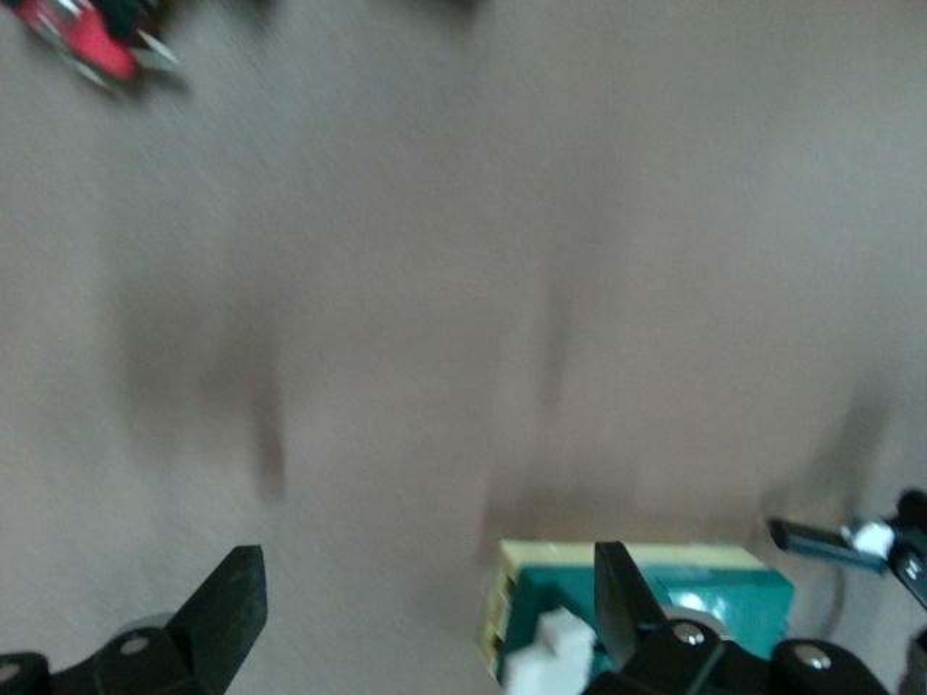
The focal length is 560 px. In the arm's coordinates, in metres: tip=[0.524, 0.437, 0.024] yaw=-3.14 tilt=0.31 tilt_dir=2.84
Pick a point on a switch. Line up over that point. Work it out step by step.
Switch: at (680, 601)
Spot straight below the gripper: (409, 509)
Gap right in the image: about 0.094 m
Gap up in the image: about -0.041 m
Image right, in the arm's axes = (cos(yaw), sin(yaw)) = (cos(-3.14), sin(-3.14)) = (-1.000, -0.002)
Image up, in the arm's axes = (-sin(yaw), cos(yaw)) = (0.002, -1.000)
Move = gap right * image right + gap up * image up = 0.094 * (-1.000, -0.002) + (-0.041) * (0.002, -1.000) = (-0.094, 0.041) m
New position = tip + move = (0.524, 0.437) + (-0.094, 0.041) = (0.430, 0.478) m
Length of the move = sqrt((-0.094)^2 + 0.041^2) = 0.103 m
Lined up before the move (within 0.02 m)? 0.103 >= 0.02, so no
